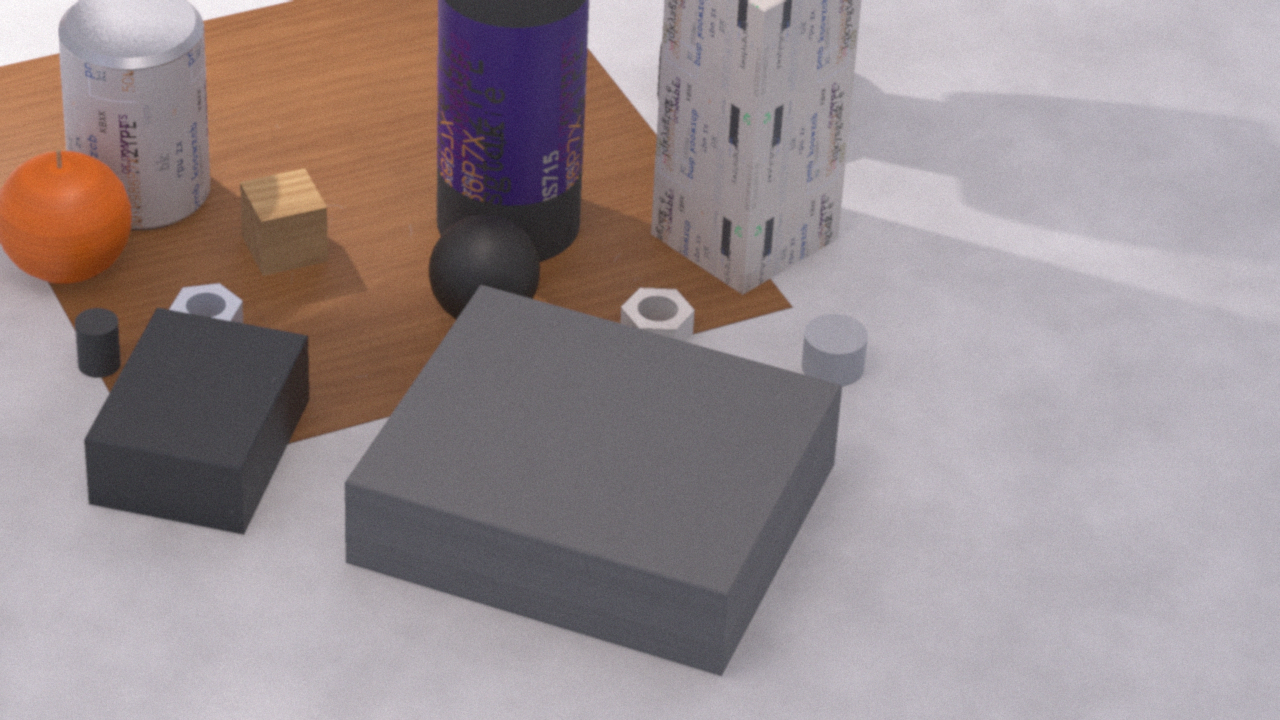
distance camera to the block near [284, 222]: 1.86 m
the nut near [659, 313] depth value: 1.86 m
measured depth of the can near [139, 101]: 1.85 m
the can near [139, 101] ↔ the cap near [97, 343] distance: 0.13 m
